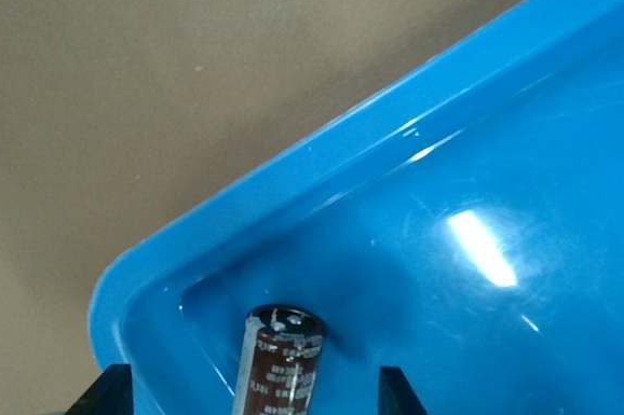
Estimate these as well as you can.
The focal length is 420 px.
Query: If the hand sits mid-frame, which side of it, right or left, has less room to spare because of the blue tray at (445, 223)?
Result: right
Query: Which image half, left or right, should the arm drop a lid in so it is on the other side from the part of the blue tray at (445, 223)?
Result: left
